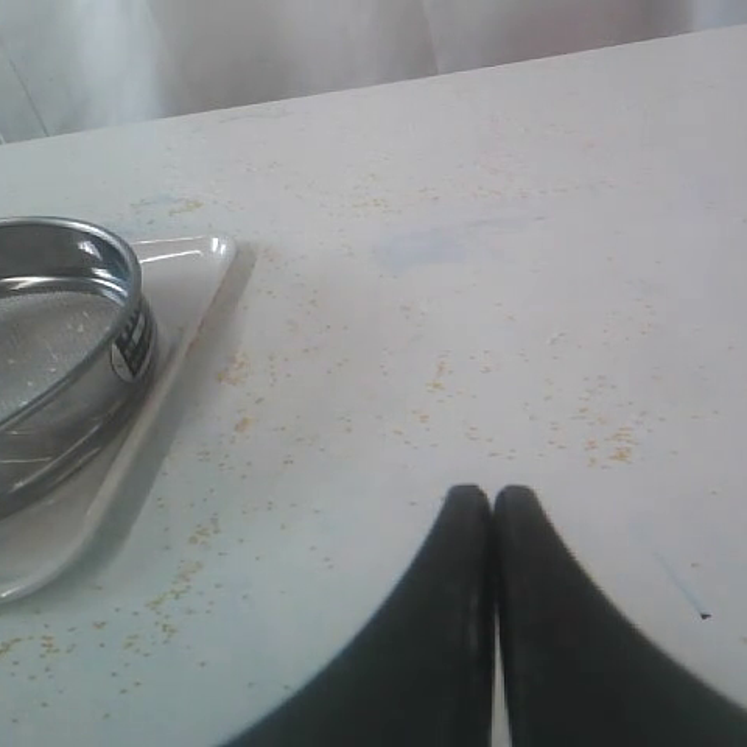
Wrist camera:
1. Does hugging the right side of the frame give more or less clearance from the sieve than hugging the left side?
more
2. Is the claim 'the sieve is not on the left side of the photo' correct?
no
